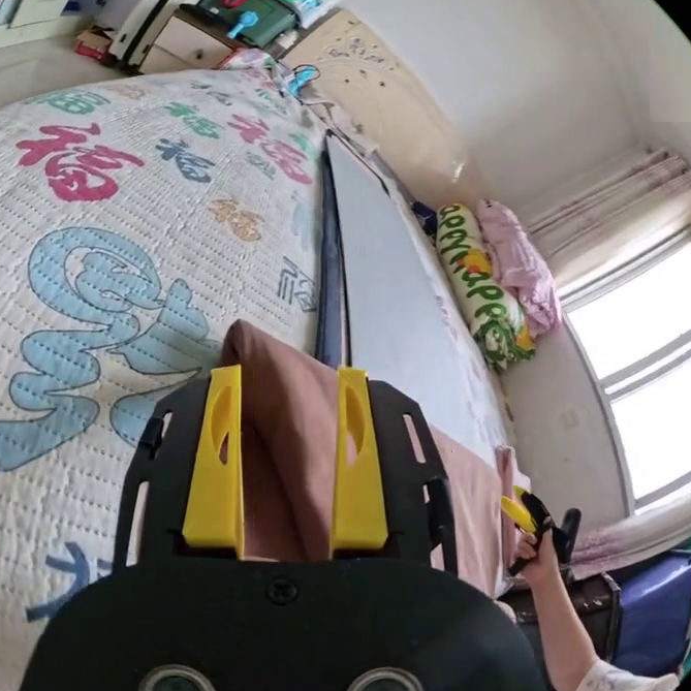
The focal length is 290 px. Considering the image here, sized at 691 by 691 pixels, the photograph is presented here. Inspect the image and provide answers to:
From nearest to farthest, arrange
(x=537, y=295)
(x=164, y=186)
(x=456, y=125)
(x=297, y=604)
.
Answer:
(x=297, y=604) < (x=164, y=186) < (x=537, y=295) < (x=456, y=125)

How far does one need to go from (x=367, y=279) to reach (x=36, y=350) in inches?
19.60

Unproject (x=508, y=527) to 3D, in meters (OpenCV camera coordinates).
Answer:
(0.524, 0.529, 0.719)

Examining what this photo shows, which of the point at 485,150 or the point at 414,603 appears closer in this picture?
the point at 414,603

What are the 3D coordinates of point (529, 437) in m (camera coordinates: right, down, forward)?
(1.169, 0.538, 1.596)

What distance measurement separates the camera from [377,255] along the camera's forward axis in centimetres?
65.7

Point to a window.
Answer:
[678, 354]

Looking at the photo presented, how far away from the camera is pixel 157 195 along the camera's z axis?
9.44 inches

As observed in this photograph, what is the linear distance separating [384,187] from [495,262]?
77.6cm

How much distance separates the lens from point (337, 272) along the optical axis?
18.13 inches

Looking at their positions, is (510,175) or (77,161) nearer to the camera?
(77,161)

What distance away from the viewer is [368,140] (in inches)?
63.73

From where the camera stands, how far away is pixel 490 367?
179.0 centimetres

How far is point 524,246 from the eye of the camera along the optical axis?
5.149ft

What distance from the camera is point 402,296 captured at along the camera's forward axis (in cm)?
65.9

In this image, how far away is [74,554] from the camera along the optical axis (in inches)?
3.25

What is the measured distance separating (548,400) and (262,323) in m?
1.950

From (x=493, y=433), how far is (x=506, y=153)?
223.2 centimetres
